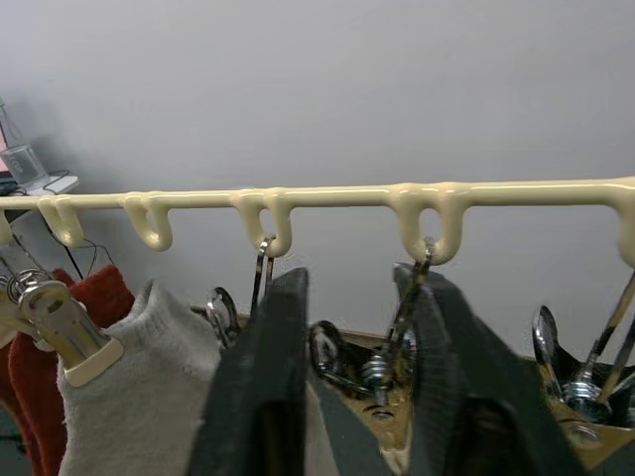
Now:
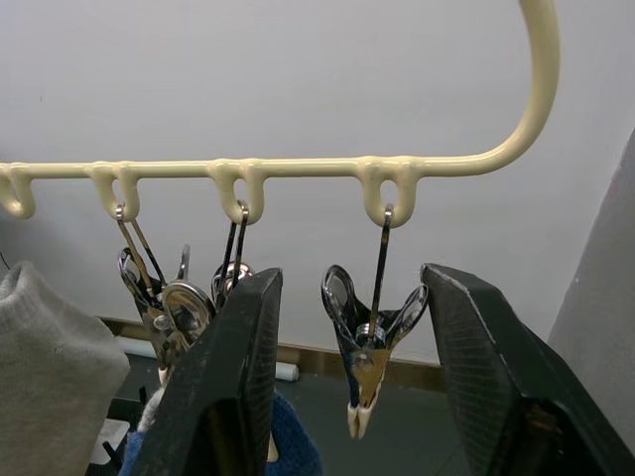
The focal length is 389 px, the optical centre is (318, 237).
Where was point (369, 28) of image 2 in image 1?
out of view
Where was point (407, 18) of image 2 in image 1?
out of view
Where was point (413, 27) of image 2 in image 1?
out of view
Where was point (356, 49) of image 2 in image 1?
[450, 22]
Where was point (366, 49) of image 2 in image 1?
[461, 20]
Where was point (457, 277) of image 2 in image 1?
on the gripper
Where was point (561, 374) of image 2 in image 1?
on the gripper
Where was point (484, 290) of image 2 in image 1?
on the gripper
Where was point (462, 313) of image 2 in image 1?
on the gripper
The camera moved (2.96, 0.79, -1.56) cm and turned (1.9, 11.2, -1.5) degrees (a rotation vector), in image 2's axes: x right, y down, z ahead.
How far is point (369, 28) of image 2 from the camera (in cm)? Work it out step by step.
In image 1: out of view, so can't triangulate
Depth by eye ~ 66.5 cm
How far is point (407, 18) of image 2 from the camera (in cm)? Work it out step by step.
In image 1: out of view, so can't triangulate
Depth by eye ~ 64.8 cm
